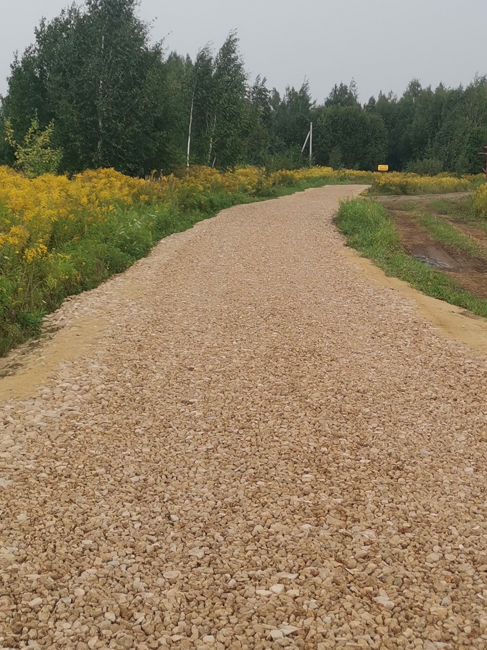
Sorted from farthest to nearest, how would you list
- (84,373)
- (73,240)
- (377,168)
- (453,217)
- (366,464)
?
(377,168) > (453,217) > (73,240) > (84,373) > (366,464)

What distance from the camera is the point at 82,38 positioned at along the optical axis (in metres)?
29.9

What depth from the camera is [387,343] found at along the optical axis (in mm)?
10102

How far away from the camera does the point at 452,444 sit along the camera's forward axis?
678cm

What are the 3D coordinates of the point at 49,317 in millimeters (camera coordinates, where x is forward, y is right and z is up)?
(11236, -2824, 137)

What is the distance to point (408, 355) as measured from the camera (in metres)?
9.57

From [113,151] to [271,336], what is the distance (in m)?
21.6

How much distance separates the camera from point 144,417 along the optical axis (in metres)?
7.31

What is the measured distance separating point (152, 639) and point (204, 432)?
2.88 meters

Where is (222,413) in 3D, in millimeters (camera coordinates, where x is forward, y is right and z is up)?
(7459, -184, -866)

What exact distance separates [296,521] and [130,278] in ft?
31.3

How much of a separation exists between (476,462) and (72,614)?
3.66 meters

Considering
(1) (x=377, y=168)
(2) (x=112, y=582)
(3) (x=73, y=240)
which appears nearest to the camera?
(2) (x=112, y=582)

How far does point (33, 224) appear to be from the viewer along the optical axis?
13965 millimetres

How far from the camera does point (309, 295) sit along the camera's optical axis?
42.9 feet

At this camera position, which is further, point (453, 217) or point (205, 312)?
point (453, 217)

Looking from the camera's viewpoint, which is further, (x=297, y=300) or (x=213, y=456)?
(x=297, y=300)

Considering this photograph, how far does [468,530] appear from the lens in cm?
532

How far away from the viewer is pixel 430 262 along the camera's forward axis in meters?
18.1

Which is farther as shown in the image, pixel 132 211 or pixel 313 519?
pixel 132 211

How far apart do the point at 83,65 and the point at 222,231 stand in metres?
12.0

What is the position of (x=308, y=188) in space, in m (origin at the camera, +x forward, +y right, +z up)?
(48.08, 4.35, 8.96)

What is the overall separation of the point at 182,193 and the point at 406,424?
71.8 ft
